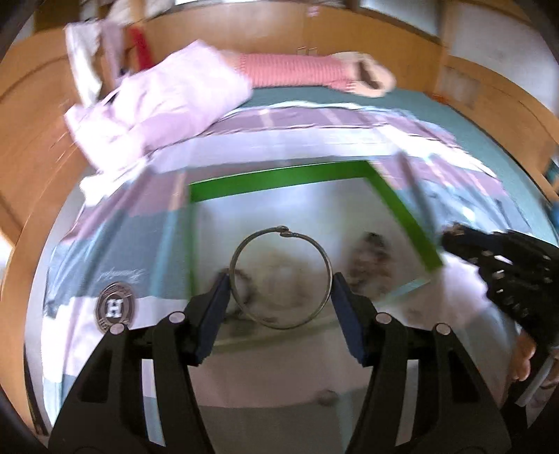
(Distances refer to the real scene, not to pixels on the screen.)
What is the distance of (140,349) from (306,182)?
0.288 metres

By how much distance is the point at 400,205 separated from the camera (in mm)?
256

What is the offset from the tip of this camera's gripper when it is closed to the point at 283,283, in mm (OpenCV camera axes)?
(5, 39, 122)

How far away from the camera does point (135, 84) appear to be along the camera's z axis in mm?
371

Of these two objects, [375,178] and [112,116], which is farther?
[112,116]

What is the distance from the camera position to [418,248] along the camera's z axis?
23.2 cm

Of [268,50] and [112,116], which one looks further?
[268,50]

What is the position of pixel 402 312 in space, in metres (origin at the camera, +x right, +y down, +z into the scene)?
(0.157, 0.114, 0.224)

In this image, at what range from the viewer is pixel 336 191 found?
0.335 meters

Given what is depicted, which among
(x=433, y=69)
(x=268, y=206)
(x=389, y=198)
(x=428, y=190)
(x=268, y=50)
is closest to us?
(x=389, y=198)

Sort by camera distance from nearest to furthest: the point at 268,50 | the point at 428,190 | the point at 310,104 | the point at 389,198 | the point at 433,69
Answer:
the point at 389,198 < the point at 428,190 < the point at 310,104 < the point at 268,50 < the point at 433,69

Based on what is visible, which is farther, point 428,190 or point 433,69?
point 433,69

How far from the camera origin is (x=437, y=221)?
0.958ft

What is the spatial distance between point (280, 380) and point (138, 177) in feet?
1.353

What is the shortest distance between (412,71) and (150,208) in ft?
5.546

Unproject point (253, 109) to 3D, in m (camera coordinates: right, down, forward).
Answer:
(-0.081, -0.354, 0.605)

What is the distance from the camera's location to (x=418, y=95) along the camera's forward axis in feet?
3.300

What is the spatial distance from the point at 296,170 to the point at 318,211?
75mm

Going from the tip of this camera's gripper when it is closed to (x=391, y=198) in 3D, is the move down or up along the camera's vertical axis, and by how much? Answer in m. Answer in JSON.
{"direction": "up", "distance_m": 0.068}

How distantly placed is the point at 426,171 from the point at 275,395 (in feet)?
1.749

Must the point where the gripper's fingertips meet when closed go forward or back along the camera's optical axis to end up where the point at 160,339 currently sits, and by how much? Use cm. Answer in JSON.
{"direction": "back", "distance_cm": 7.2}

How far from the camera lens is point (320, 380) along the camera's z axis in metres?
0.179

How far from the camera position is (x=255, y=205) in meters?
0.318

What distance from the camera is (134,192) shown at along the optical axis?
1.097 feet

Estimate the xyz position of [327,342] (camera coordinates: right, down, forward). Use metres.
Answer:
(0.054, 0.132, 0.208)

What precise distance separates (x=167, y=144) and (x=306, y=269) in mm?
418

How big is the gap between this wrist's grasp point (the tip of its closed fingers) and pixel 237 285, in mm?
134
